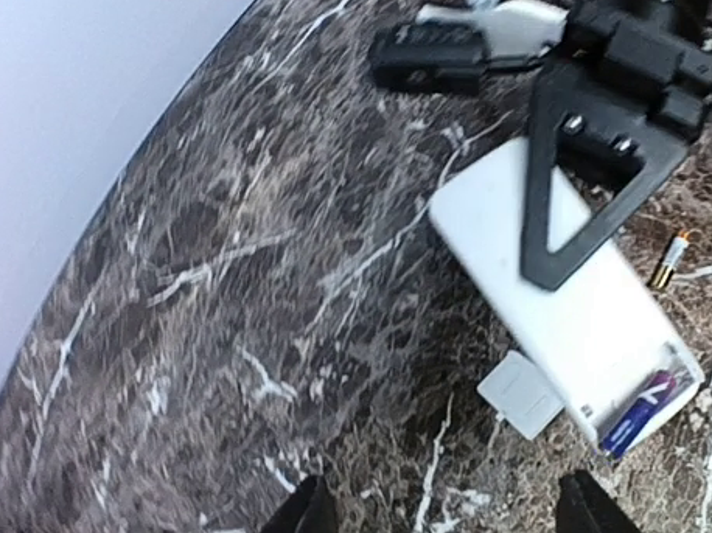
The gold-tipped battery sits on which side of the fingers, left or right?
right
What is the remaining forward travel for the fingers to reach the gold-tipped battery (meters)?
0.220
